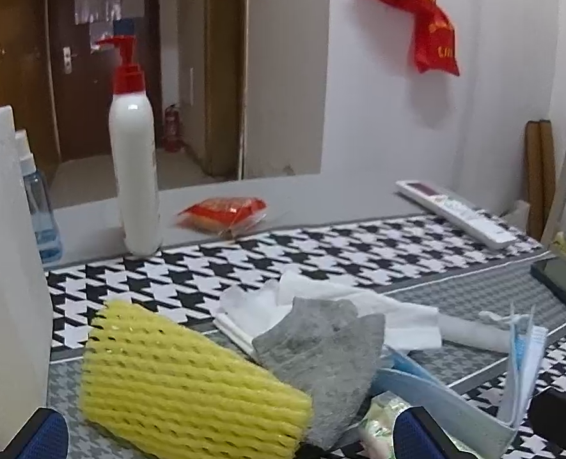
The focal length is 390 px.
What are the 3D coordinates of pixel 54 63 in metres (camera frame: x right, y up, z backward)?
(-1.984, 1.619, -2.930)

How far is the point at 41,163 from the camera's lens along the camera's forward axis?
240.9 cm

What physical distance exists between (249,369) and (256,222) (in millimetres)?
257

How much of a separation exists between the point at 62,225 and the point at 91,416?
0.296 m

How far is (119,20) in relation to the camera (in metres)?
3.039

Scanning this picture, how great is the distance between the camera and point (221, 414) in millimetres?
144

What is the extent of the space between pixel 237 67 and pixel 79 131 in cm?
172.3

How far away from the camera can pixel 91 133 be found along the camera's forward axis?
3348 mm

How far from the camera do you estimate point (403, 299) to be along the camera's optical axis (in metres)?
0.312

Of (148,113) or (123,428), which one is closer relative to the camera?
(123,428)

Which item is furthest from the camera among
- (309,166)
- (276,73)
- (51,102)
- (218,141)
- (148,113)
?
(51,102)

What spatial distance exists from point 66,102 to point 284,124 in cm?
255.5

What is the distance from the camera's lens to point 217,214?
388mm

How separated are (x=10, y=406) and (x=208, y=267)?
21.8 cm

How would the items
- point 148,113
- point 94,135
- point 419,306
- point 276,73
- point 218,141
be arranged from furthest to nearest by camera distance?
point 94,135 > point 218,141 > point 276,73 > point 148,113 > point 419,306

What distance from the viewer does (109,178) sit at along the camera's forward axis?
2847 mm

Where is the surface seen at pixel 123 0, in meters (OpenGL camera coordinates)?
(-1.342, 2.182, -2.977)

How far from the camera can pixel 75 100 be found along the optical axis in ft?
10.380

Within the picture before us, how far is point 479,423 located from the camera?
0.500 feet

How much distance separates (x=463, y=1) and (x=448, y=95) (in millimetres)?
465

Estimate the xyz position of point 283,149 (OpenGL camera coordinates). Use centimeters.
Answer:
(0.5, 36.1, -174.1)

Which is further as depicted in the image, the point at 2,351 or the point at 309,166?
the point at 309,166

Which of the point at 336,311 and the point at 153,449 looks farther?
the point at 336,311
